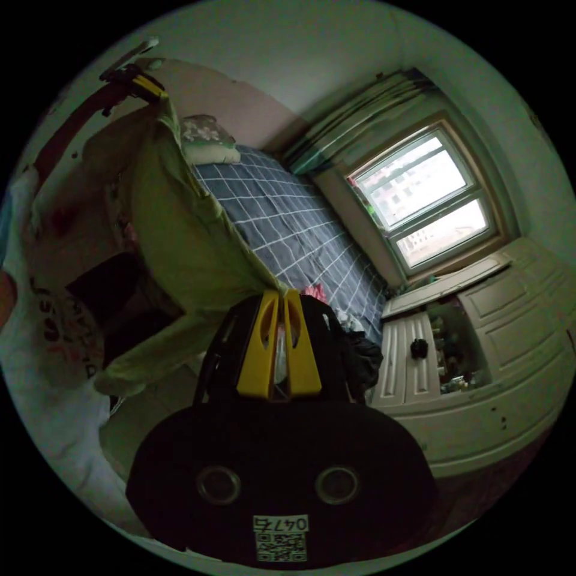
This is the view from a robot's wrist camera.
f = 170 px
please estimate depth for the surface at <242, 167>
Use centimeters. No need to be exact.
135
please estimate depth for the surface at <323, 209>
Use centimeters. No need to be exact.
222
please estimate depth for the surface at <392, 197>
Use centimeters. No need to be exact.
214
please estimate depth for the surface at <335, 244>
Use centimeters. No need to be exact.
204
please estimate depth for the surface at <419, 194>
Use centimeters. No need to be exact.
187
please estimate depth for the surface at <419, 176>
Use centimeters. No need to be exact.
173
